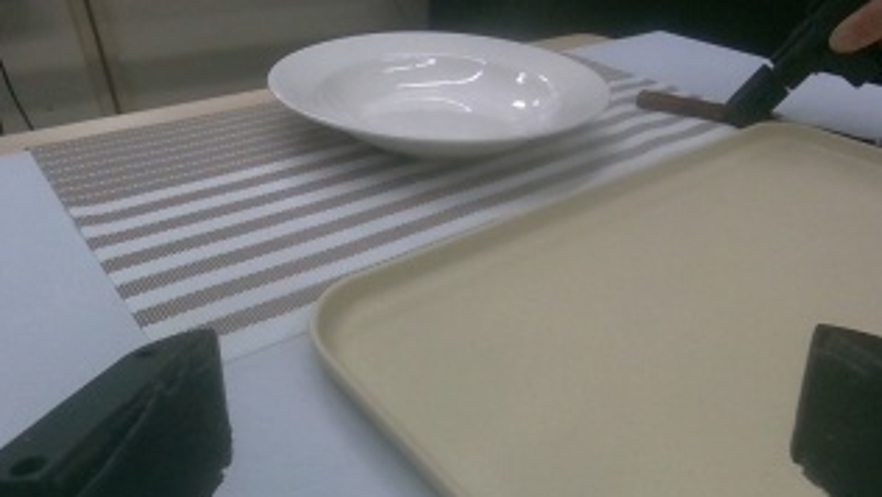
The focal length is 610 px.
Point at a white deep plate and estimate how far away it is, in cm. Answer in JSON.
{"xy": [439, 96], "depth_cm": 43.3}
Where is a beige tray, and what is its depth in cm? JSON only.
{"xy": [570, 353], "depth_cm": 22.8}
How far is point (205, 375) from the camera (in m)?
0.083
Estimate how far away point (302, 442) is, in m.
0.192
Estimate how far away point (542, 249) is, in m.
0.283
